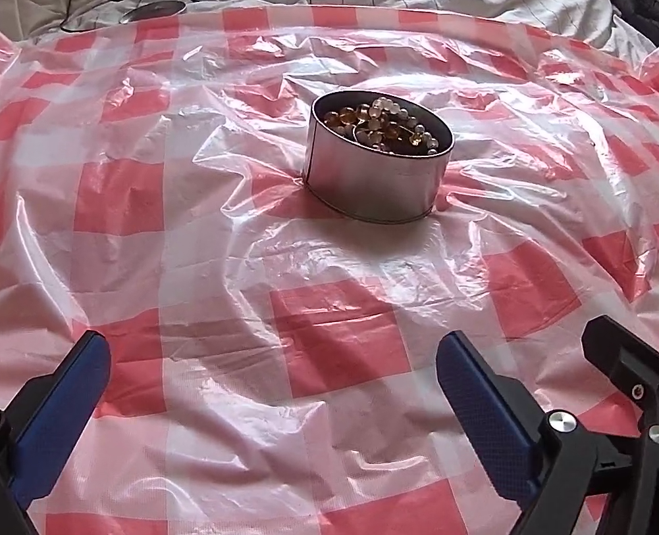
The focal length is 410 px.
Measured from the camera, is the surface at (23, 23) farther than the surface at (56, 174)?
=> yes
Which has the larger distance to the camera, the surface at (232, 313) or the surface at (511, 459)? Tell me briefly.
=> The surface at (232, 313) is the farther one.
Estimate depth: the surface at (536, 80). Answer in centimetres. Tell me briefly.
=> It's roughly 46.2 centimetres from the lens.
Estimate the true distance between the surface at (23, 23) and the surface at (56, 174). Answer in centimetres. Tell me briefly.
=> It's about 48.2 centimetres.
